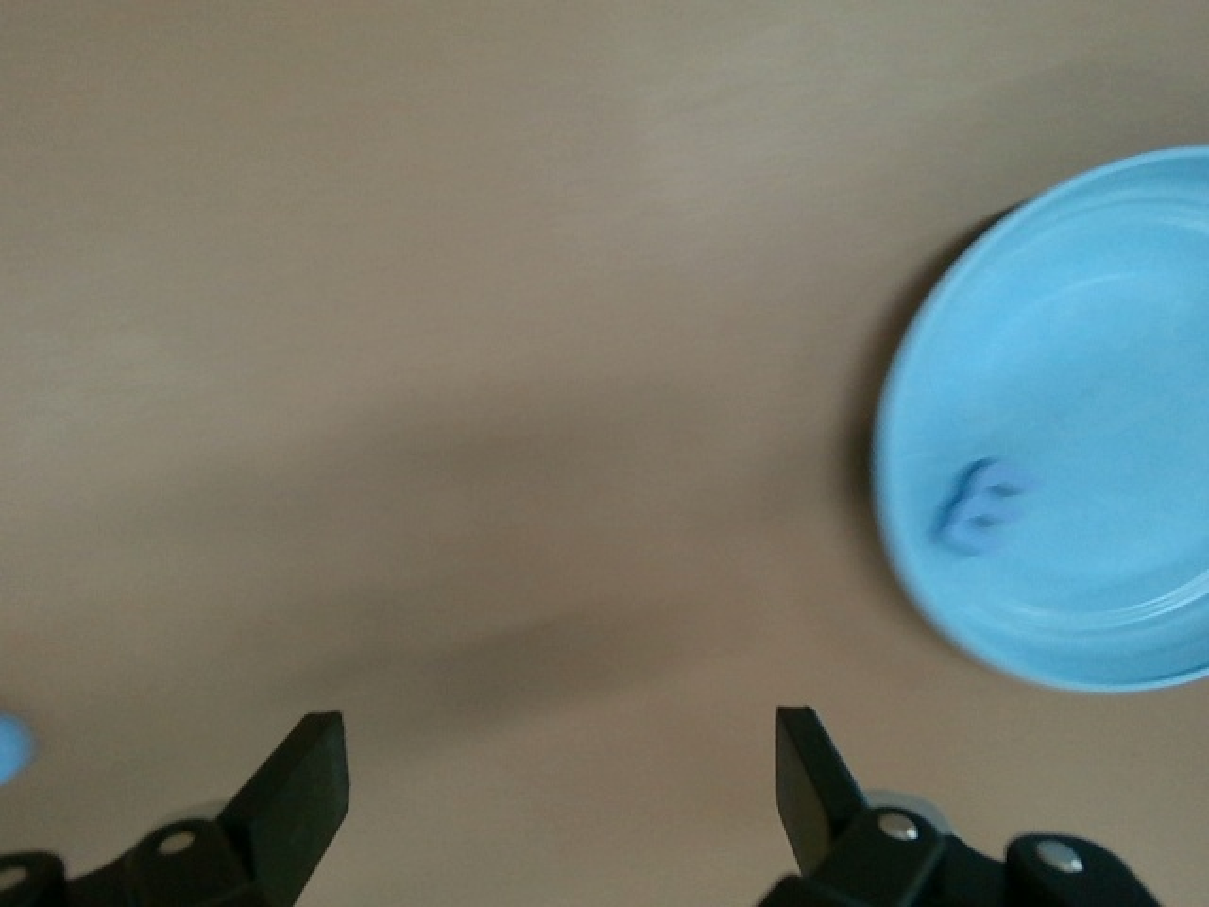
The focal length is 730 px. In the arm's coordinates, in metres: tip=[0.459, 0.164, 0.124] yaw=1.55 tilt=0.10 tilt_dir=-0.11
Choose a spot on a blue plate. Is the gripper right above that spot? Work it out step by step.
Blue plate: at (1043, 443)
Spot straight below the gripper: (580, 542)
Offset right in the picture ≈ 0.175 m
Offset up in the picture ≈ 0.038 m
Picture right, in the arm's axes = (cos(yaw), sin(yaw)) = (cos(1.55), sin(1.55)) = (0.021, 1.000)
Picture up, in the arm's axes = (-sin(yaw), cos(yaw)) = (-1.000, 0.021)
Move = offset right × picture right + offset up × picture up = 0.175 × (0.021, 1.000) + 0.038 × (-1.000, 0.021) = (-0.034, 0.176) m
New position = tip + move = (0.459, 0.164) + (-0.034, 0.176) = (0.425, 0.340) m
Distance to move = √((-0.034)² + 0.176²) = 0.179 m
Lined up (within 0.02 m)? 0.179 ≥ 0.02, so no
